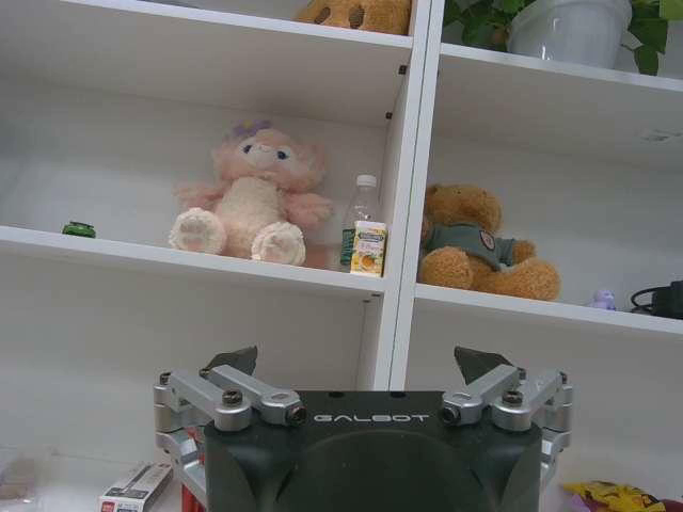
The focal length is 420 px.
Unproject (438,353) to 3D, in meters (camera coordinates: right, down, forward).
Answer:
(0.185, 0.170, 0.755)

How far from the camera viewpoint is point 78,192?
0.78m

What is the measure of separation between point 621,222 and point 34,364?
1.12 meters

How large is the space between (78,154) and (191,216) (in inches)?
16.42

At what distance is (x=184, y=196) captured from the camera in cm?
64.9

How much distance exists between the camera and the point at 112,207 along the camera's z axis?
78.0cm

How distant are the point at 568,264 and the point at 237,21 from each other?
705 mm

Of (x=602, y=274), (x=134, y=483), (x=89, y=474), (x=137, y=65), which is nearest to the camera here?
(x=134, y=483)

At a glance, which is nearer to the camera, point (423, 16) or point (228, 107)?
point (423, 16)

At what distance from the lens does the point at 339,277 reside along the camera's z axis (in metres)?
0.53

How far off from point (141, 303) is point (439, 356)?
54.6 cm

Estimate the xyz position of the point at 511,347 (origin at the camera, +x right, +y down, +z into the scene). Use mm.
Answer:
(320, 160, 759)

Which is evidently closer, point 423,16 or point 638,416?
point 423,16

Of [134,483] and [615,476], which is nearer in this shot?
[134,483]

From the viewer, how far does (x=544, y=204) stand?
80.7cm

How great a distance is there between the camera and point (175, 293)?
0.76 meters

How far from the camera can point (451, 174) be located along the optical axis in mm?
809

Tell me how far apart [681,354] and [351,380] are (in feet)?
2.00

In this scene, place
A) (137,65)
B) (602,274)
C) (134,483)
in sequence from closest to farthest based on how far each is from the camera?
1. (134,483)
2. (137,65)
3. (602,274)

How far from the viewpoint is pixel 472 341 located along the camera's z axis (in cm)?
75.6

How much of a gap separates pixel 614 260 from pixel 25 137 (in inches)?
45.50

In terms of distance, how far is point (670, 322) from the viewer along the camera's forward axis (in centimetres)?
53.6

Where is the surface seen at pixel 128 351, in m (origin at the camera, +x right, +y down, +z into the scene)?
(-0.368, 0.164, 0.740)
